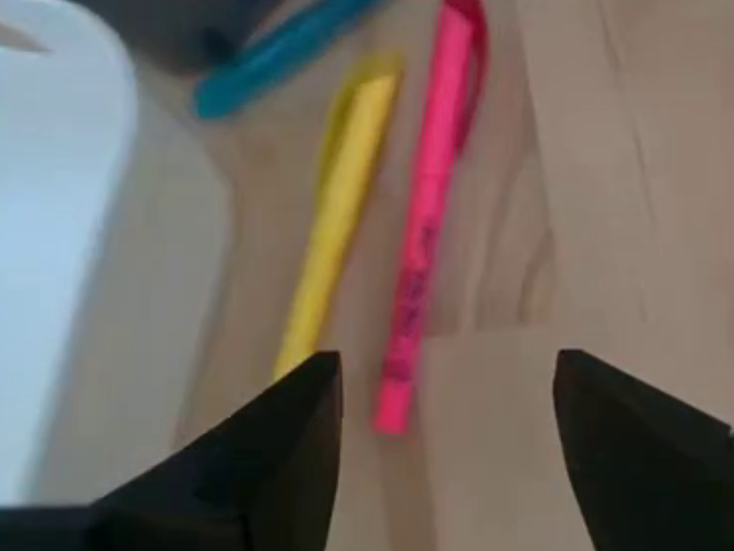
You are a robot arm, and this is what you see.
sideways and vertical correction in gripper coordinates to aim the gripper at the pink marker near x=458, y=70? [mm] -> Right by 8mm, up by 46mm
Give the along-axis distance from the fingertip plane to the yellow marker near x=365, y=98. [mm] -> 104mm
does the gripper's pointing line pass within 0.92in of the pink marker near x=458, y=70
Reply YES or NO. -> NO
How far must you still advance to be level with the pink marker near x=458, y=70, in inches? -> 4.2in
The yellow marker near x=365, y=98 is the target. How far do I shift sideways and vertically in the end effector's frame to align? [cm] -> Left by 2.0cm, up by 3.8cm
